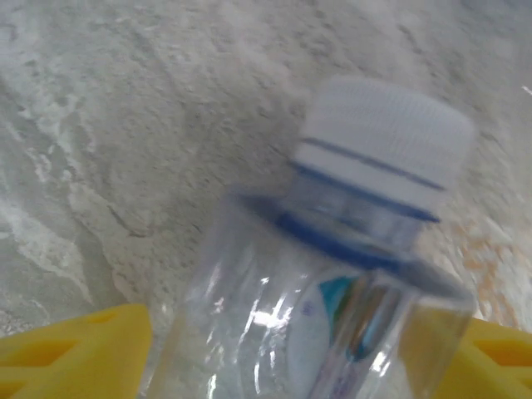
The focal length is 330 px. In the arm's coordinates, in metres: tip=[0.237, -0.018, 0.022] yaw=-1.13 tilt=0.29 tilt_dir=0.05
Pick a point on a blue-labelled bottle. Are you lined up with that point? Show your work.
Blue-labelled bottle: at (312, 301)
Going straight down, the gripper lands at: (274, 322)
Error right in the image: about 0.009 m
Error up in the image: about 0.011 m
Image right, in the arm's axes = (cos(yaw), sin(yaw)) = (cos(-1.13), sin(-1.13)) = (0.427, -0.904)
Image up, in the arm's axes = (-sin(yaw), cos(yaw)) = (0.904, 0.427)
Move = error right * image right + error up * image up = 0.009 * (0.427, -0.904) + 0.011 * (0.904, 0.427) = (0.014, -0.003) m
New position = tip + move = (0.237, -0.018) + (0.014, -0.003) = (0.251, -0.021) m
Length of the move = sqrt(0.014^2 + (-0.003)^2) = 0.014 m
Lined up (within 0.02 m)? 0.014 < 0.02, so yes
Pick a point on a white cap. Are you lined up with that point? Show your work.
White cap: at (383, 139)
Going straight down, the gripper lands at: (274, 322)
Error right in the image: about 0.031 m
Error up in the image: about 0.052 m
Image right, in the arm's axes = (cos(yaw), sin(yaw)) = (cos(-1.13), sin(-1.13)) = (0.427, -0.904)
Image up, in the arm's axes = (-sin(yaw), cos(yaw)) = (0.904, 0.427)
Move = error right * image right + error up * image up = 0.031 * (0.427, -0.904) + 0.052 * (0.904, 0.427) = (0.060, -0.006) m
New position = tip + move = (0.237, -0.018) + (0.060, -0.006) = (0.297, -0.024) m
Length of the move = sqrt(0.060^2 + (-0.006)^2) = 0.060 m
Lined up (within 0.02 m)? 0.060 >= 0.02, so no
